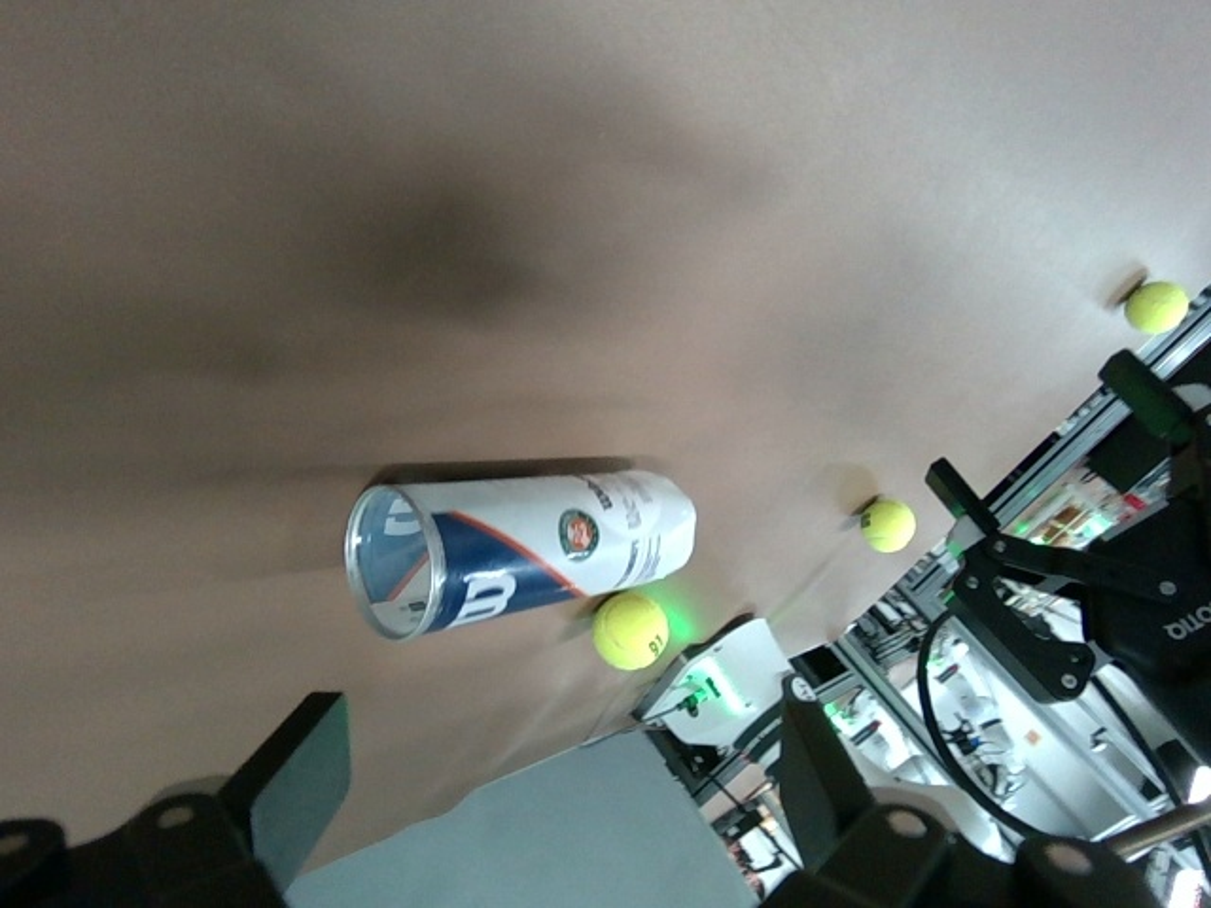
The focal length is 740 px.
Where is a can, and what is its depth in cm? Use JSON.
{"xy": [439, 553], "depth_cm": 32.0}
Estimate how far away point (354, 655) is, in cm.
45.7
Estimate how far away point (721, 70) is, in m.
0.300
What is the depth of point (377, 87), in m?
0.226
